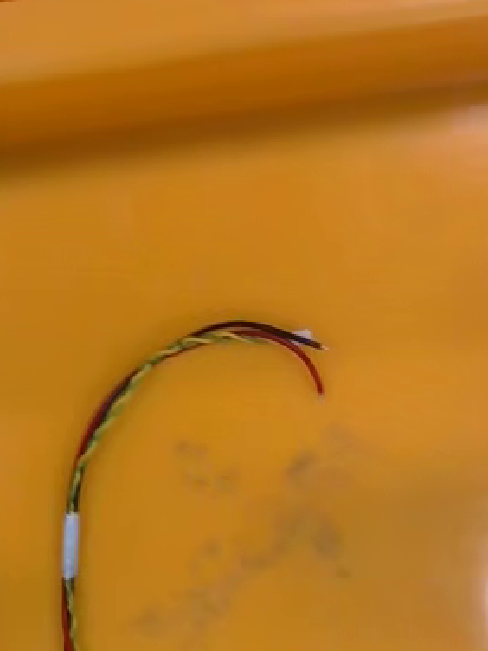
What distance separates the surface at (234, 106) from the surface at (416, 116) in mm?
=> Roughly 56 millimeters
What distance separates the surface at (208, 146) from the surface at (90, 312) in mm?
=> Roughly 59 millimeters
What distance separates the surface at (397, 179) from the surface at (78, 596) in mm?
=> Roughly 166 millimeters
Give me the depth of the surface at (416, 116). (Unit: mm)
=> Roughly 205 millimeters
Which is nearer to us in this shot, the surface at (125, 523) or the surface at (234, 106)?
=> The surface at (234, 106)
